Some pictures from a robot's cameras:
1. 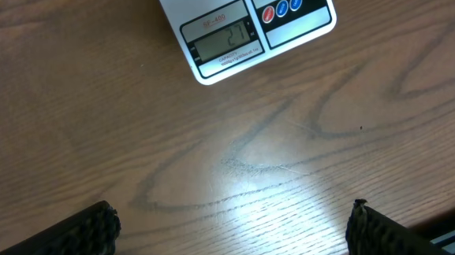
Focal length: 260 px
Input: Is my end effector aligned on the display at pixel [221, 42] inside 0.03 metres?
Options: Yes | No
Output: No
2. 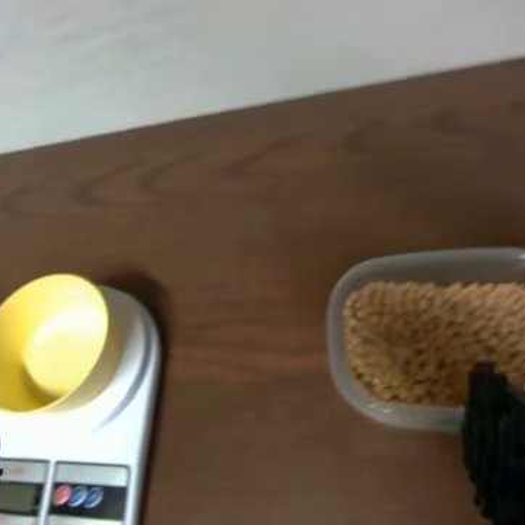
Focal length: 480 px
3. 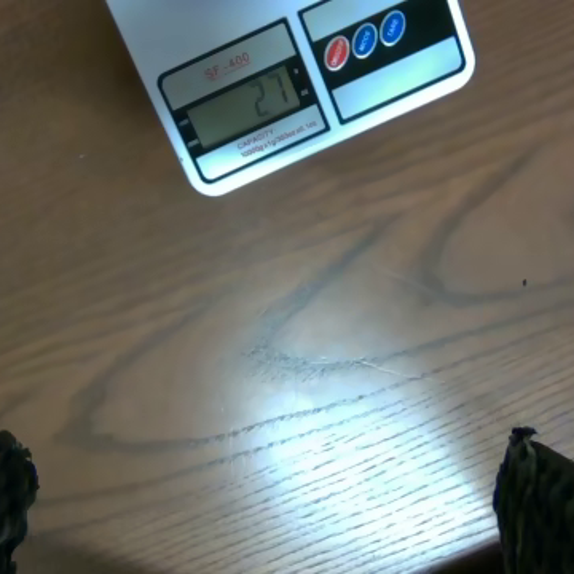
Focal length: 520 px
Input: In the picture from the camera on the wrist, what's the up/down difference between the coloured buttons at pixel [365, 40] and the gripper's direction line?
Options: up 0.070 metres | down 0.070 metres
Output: up 0.070 metres
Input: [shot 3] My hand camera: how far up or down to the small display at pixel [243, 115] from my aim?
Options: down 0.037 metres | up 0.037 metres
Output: up 0.037 metres
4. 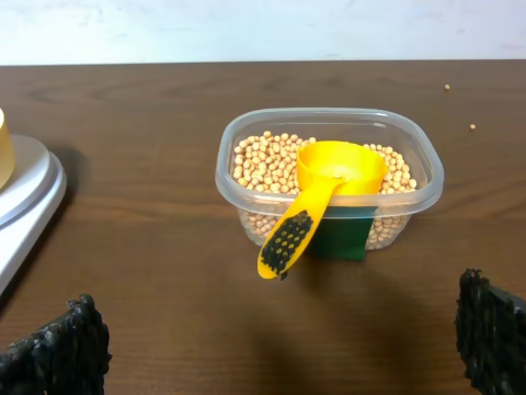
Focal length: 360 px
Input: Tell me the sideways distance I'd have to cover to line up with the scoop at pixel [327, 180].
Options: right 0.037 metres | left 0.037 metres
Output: right 0.037 metres
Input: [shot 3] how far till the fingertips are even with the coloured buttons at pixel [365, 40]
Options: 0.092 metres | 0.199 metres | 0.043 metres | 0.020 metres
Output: 0.199 metres
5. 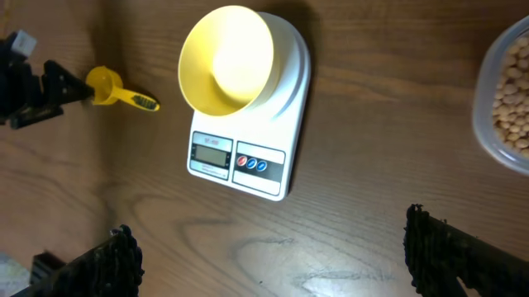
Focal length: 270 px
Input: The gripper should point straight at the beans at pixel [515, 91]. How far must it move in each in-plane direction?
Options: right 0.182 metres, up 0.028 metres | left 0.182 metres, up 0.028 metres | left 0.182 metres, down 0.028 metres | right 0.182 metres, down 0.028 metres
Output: right 0.182 metres, up 0.028 metres
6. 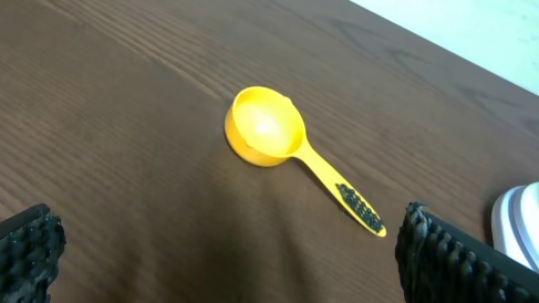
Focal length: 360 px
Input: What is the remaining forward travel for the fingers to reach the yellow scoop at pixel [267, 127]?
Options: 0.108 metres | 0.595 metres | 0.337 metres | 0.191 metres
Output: 0.191 metres
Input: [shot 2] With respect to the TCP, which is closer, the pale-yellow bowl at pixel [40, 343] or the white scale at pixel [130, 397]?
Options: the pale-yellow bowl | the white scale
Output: the white scale
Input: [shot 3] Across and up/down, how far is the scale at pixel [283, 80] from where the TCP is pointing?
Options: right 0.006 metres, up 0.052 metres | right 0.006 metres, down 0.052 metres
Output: right 0.006 metres, up 0.052 metres
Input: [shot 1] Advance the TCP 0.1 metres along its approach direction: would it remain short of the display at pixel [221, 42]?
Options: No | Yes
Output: Yes
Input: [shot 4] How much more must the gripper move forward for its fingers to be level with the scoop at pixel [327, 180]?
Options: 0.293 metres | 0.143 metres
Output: 0.143 metres
